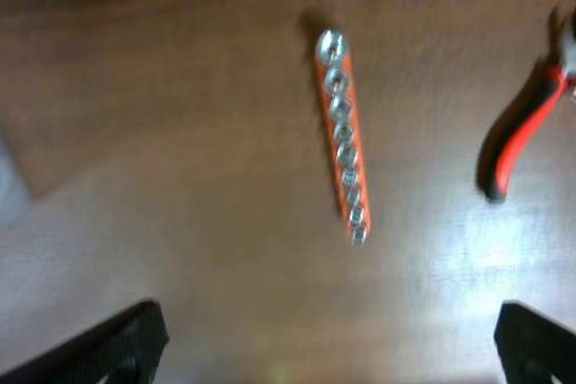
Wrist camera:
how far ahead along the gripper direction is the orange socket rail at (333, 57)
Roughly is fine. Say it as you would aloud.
twelve centimetres
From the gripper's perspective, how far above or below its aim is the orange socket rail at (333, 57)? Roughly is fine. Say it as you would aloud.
up by six centimetres
